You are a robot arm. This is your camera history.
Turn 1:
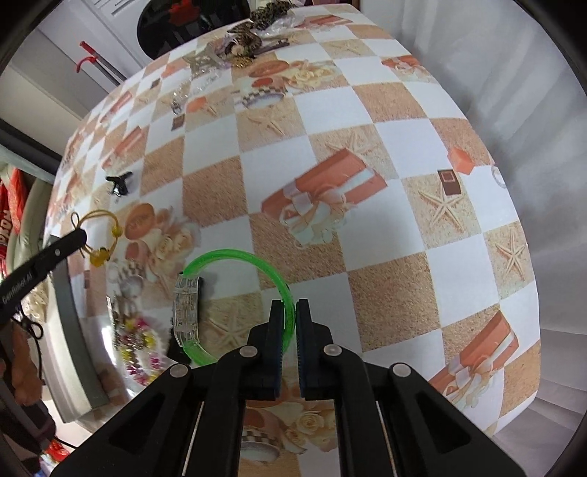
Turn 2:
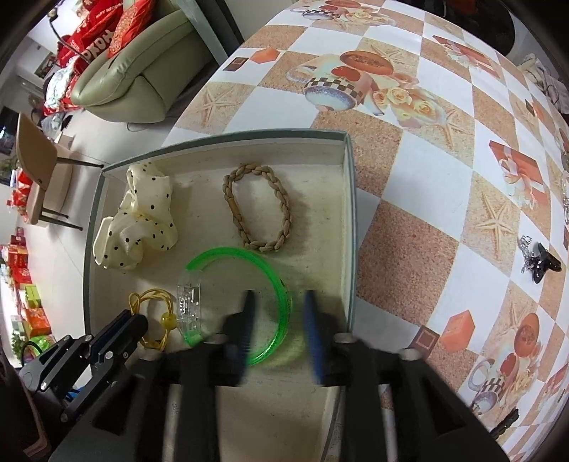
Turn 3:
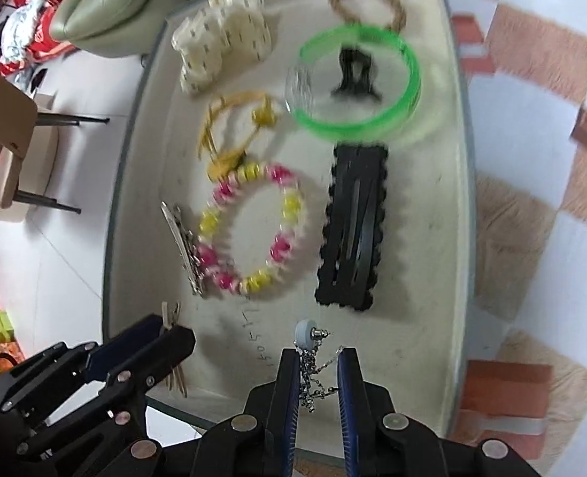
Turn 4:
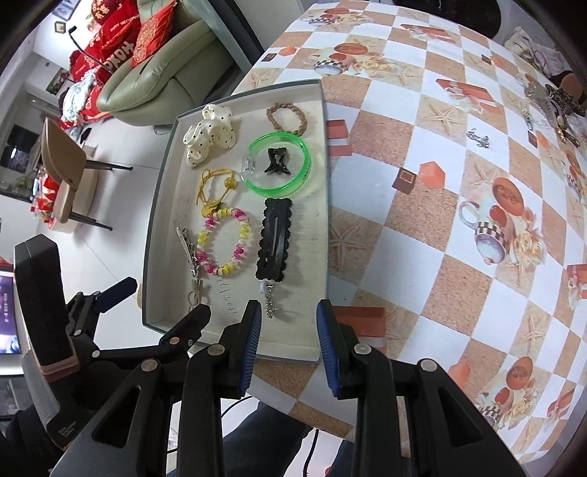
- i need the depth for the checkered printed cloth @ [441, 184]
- 18.4 cm
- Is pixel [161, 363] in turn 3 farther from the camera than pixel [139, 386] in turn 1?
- no
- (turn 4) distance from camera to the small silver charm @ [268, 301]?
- 21.3 cm
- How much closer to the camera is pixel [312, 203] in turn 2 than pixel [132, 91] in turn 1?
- 15.2 cm
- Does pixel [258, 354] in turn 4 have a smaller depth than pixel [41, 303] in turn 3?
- yes
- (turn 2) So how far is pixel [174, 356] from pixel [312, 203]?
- 11.5 cm
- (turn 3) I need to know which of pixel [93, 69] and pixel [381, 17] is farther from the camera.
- pixel [93, 69]
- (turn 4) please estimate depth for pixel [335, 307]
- 20.3 cm
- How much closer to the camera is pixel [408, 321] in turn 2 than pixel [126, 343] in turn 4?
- 94.4 cm
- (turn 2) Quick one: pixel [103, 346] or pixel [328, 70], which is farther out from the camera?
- pixel [328, 70]
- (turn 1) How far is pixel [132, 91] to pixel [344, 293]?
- 52.2 cm
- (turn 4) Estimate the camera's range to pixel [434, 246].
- 18.1 cm
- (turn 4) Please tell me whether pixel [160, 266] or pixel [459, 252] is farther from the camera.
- pixel [160, 266]
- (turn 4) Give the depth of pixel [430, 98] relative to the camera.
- 19.3 cm
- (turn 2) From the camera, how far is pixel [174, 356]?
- 7.5 cm
